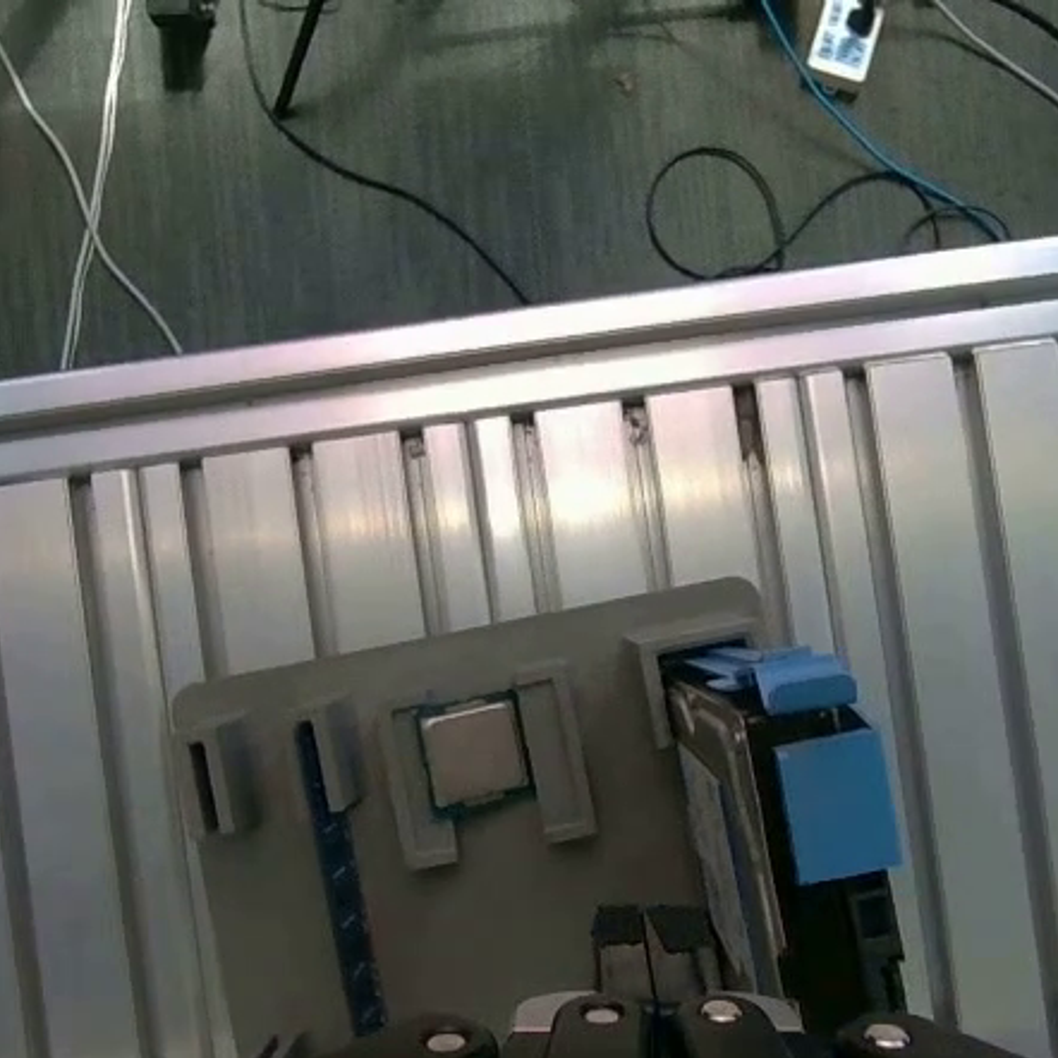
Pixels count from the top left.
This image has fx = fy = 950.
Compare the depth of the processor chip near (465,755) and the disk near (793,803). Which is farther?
The processor chip is deeper.
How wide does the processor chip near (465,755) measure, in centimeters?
Approximately 3.2 cm.
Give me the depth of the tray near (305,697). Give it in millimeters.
Approximately 325 mm.
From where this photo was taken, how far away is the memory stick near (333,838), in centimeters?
I'd estimate 31.0 cm.
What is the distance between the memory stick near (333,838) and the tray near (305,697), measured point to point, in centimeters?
Straight line: 4.9 cm.
